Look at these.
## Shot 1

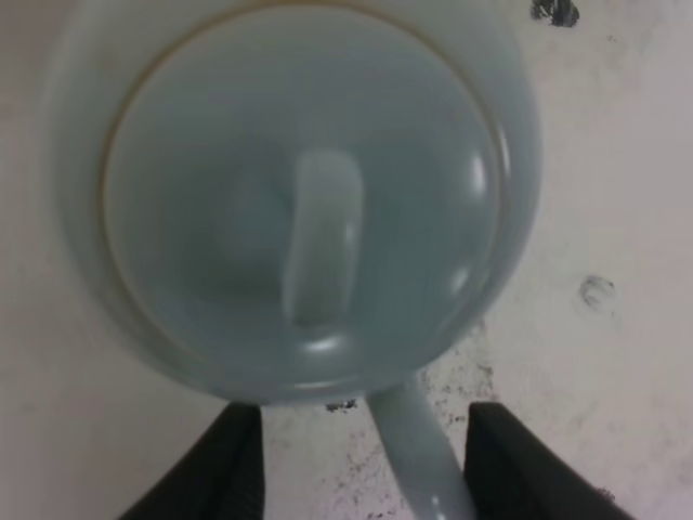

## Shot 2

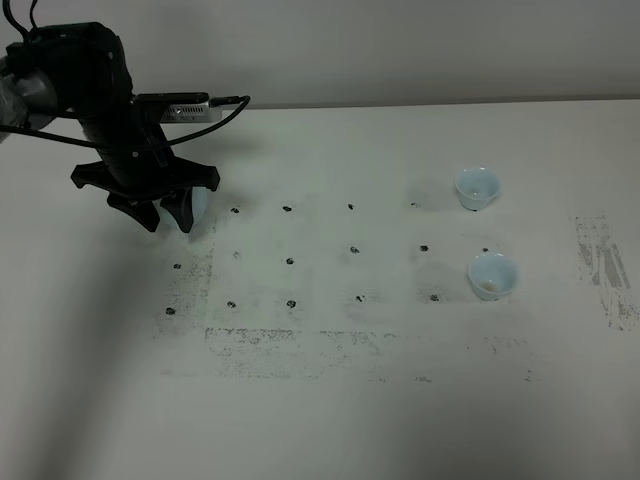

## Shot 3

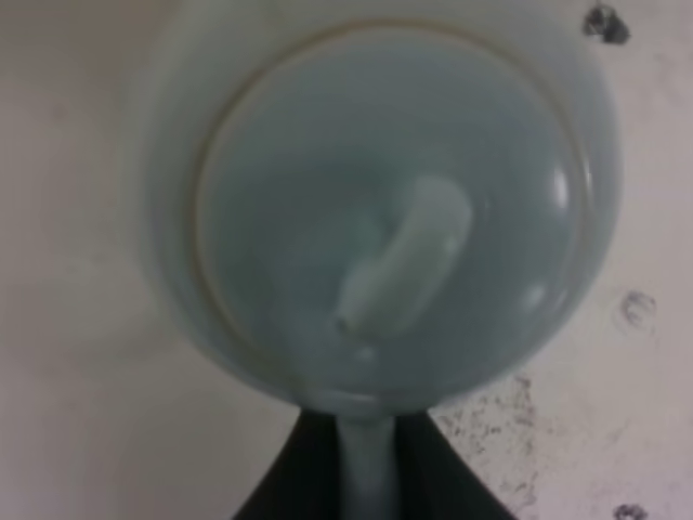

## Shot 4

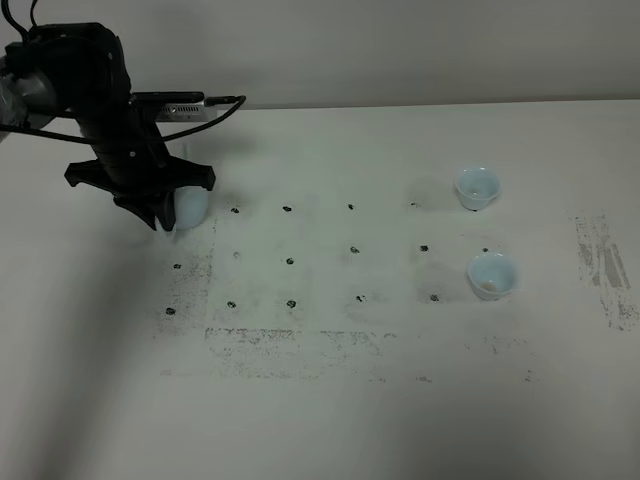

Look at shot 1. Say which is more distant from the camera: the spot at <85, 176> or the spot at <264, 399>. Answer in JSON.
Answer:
{"value": "spot at <264, 399>"}
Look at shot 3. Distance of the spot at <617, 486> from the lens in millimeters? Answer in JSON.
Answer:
{"value_mm": 198}
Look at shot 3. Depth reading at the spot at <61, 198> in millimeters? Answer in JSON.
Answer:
{"value_mm": 149}
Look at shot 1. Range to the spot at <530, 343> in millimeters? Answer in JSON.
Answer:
{"value_mm": 180}
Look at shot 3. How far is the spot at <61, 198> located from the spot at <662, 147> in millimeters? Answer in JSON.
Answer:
{"value_mm": 141}
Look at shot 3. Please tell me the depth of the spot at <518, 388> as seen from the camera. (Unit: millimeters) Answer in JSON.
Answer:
{"value_mm": 182}
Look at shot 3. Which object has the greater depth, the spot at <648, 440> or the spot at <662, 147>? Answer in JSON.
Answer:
{"value": "spot at <648, 440>"}
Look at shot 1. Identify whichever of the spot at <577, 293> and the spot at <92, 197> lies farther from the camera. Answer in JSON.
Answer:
{"value": "spot at <577, 293>"}
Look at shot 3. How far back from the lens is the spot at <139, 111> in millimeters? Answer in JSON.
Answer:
{"value_mm": 144}
